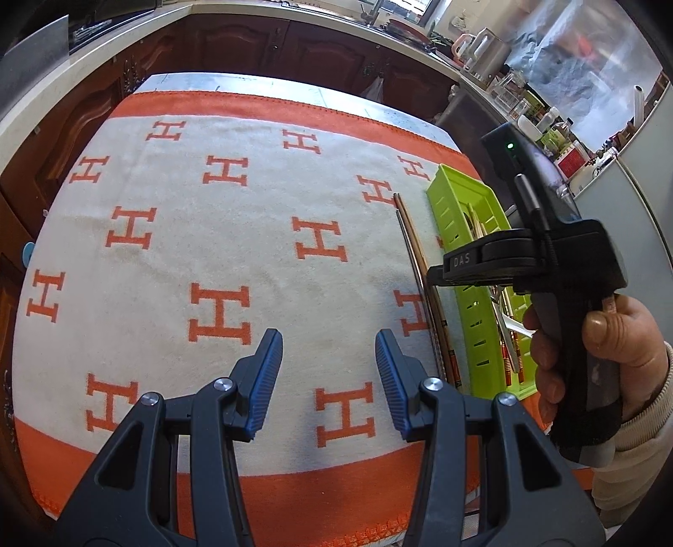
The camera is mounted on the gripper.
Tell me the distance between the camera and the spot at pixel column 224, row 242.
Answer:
8.0 inches
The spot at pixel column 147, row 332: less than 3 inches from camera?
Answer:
No
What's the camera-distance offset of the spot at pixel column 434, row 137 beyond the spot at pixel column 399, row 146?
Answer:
3.8 inches
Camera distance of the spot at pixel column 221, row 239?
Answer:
8.0 inches
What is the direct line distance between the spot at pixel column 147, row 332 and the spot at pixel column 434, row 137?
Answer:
22.9 inches
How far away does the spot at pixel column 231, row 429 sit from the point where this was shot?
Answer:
2.5 inches
